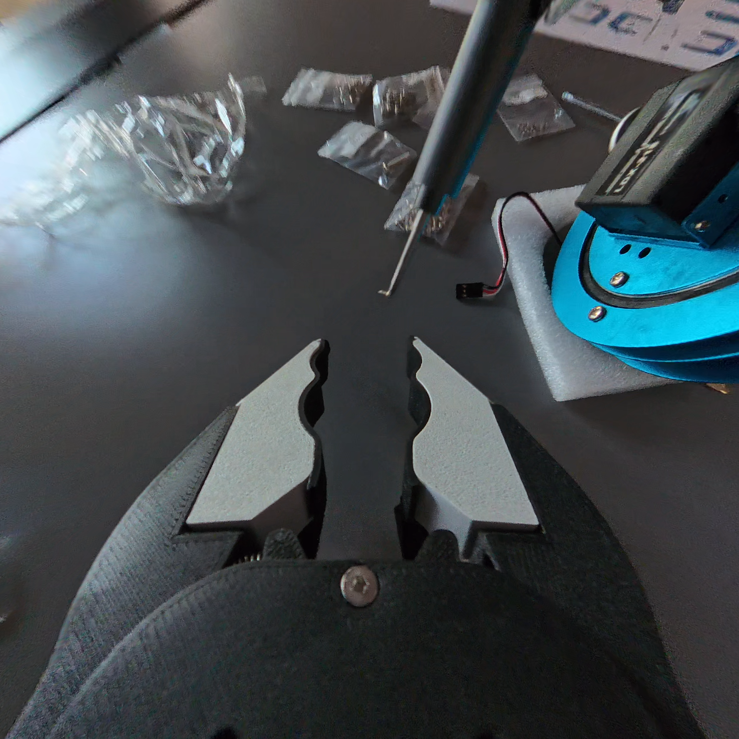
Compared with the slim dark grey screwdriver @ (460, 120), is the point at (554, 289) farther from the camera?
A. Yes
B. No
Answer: A. Yes
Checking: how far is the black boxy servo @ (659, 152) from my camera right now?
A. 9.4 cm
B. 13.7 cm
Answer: A. 9.4 cm
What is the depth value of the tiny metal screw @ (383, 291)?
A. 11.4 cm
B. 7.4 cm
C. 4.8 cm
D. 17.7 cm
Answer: D. 17.7 cm
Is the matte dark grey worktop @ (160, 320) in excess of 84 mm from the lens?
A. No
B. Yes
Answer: B. Yes
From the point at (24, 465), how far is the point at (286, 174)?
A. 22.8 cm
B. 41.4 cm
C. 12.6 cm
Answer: A. 22.8 cm
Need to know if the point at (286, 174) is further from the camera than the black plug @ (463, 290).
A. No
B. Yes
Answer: B. Yes
